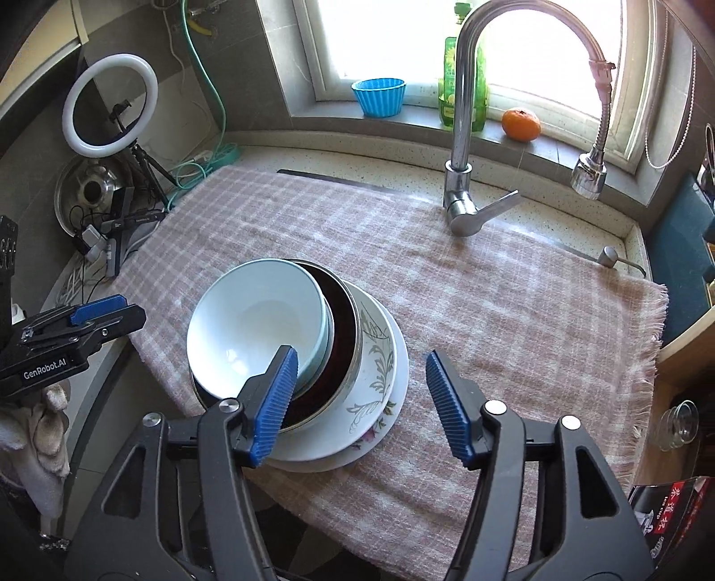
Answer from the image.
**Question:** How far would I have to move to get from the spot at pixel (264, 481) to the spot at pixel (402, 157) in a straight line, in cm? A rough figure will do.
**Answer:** ~57 cm

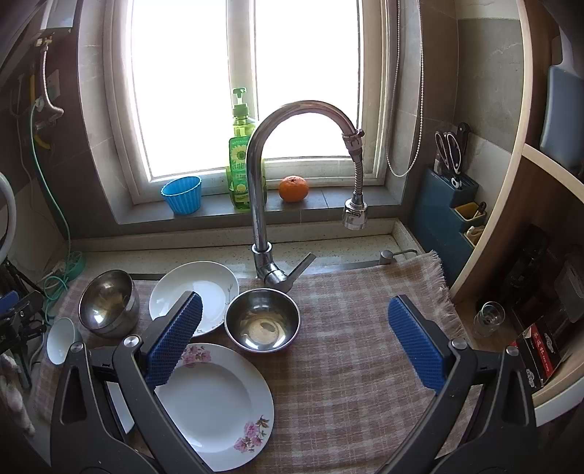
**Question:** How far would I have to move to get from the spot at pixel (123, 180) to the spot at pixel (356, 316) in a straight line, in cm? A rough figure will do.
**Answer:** ~72 cm

